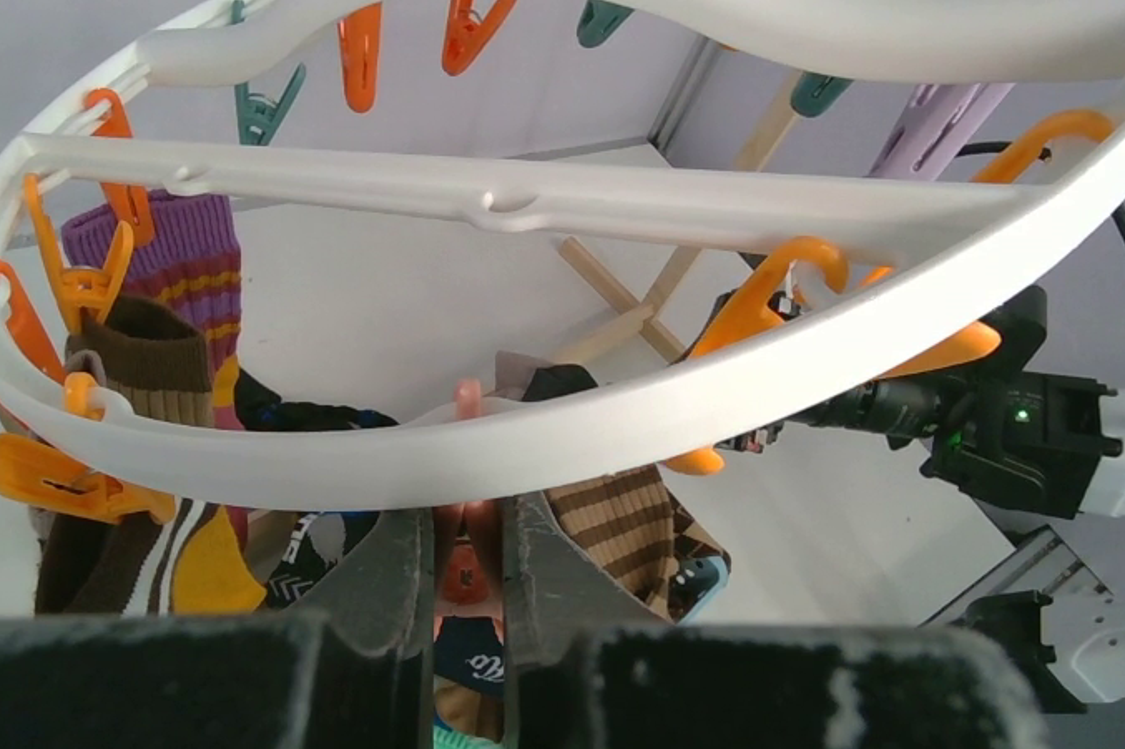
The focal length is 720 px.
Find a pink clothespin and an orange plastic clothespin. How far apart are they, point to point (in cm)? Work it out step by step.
Pink clothespin: pixel (948, 112), depth ~ 21.2 cm
Orange plastic clothespin: pixel (140, 216), depth ~ 29.9 cm
Offset in the image plane ~ 28.4 cm
Depth offset = 29.9 - 21.2 = 8.7 cm
Distance = sqrt(offset in the image plane**2 + depth offset**2) = sqrt(28.4**2 + 8.7**2) = 29.7 cm
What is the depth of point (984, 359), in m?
0.403
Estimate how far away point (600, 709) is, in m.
0.032
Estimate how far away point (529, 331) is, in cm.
78.7
